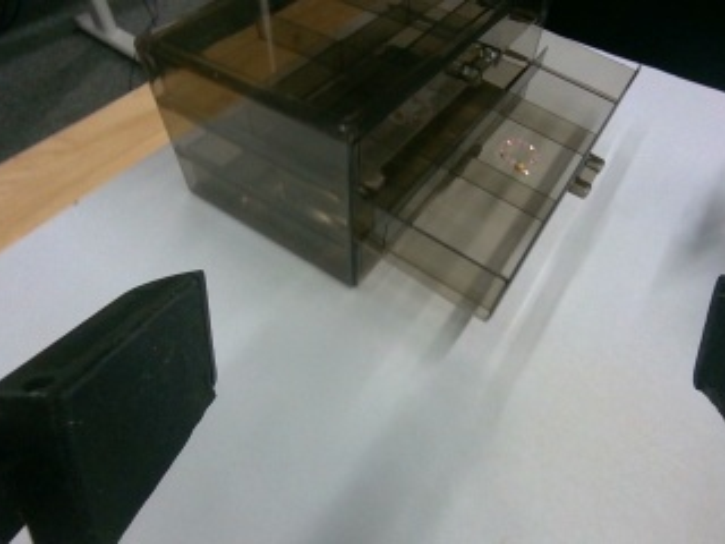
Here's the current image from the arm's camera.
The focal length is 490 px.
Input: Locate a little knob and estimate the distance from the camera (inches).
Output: 585,175, 11 inches
